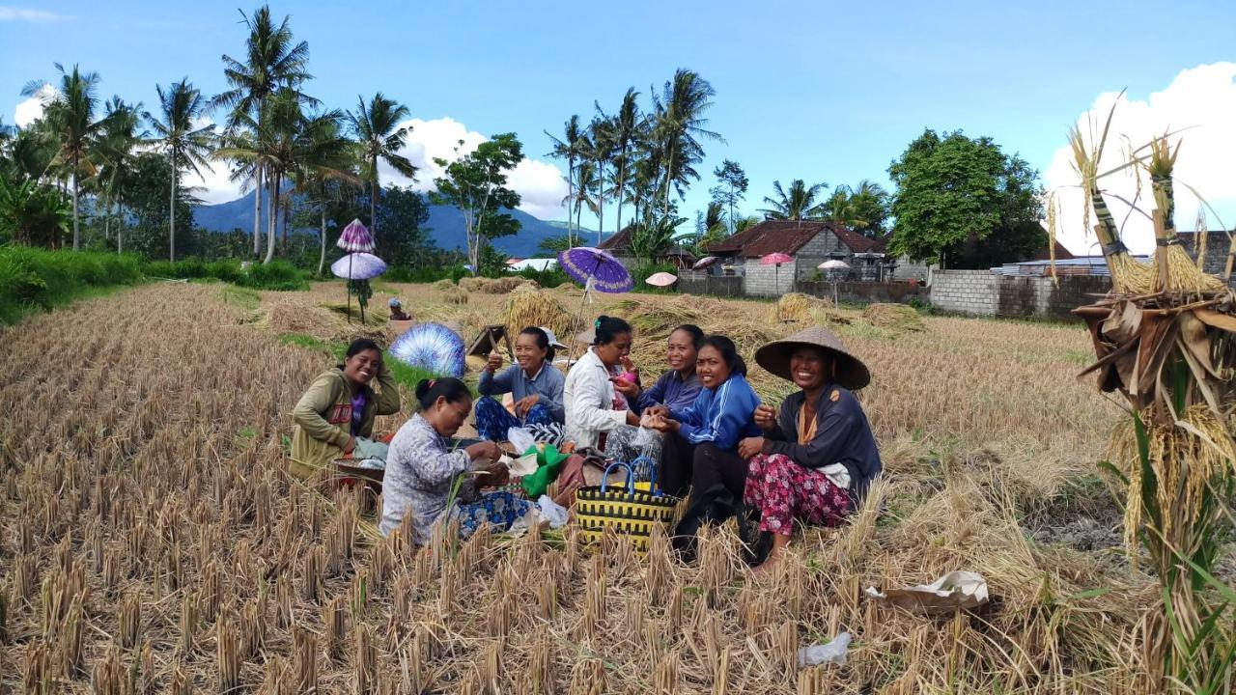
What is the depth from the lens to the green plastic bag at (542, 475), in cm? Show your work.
Opposite edges: (555, 446), (526, 496)
Physical span across the line of sight ≈ 30.6 cm
Span in the image = sqrt((555 - 526)^2 + (496 - 446)^2) = 58 px
Focal length ≈ 790 px
Depth = focal length * physical span / span in the image = 790 * 30.6 / 58 = 416.8 cm
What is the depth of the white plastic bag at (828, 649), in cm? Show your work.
Opposite edges: (798, 651), (848, 647)
Physical span across the line of sight ≈ 16.4 cm
Span in the image = sqrt((848 - 798)^2 + (651 - 647)^2) = 50 px
Depth = focal length * physical span / span in the image = 790 * 16.4 / 50 = 259.1 cm
